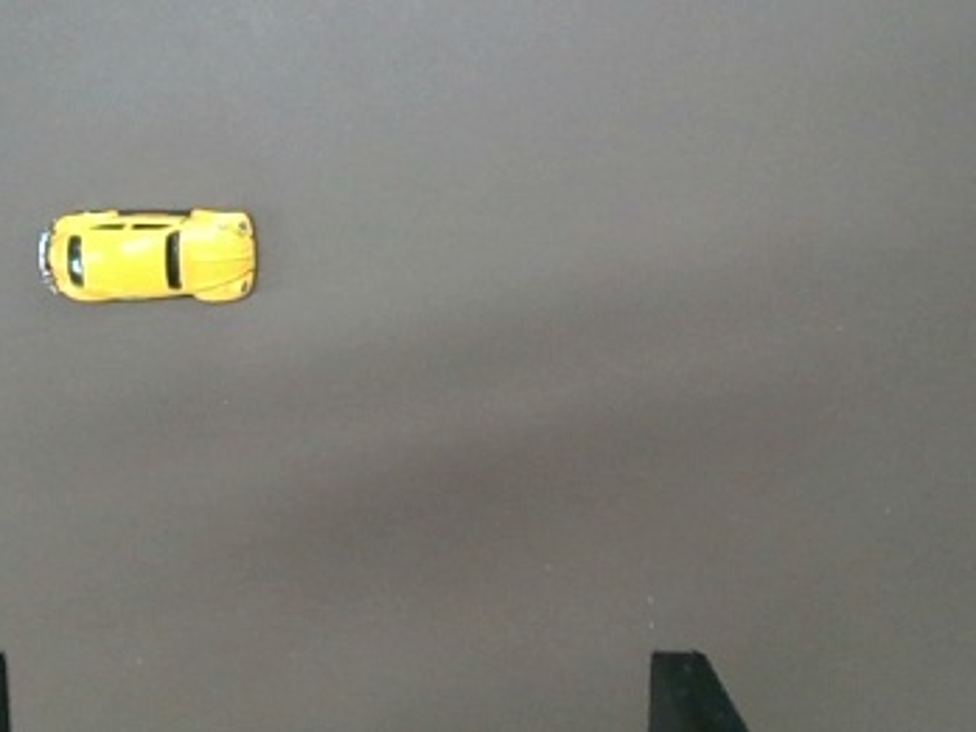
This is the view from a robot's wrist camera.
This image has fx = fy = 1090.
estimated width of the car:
4.3 cm
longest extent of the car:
11.1 cm
